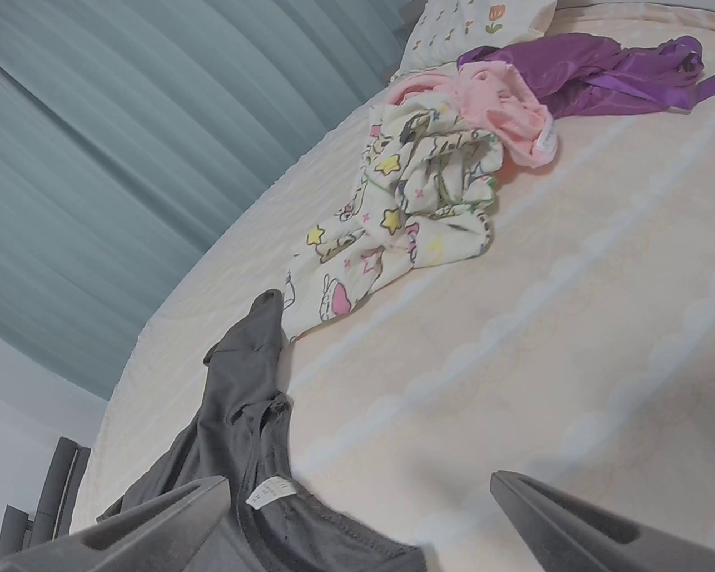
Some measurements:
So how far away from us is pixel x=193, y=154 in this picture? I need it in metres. About 1.254m
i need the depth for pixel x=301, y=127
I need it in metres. About 1.332m
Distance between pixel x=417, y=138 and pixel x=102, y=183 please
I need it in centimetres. About 169.6cm
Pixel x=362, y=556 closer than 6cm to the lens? No
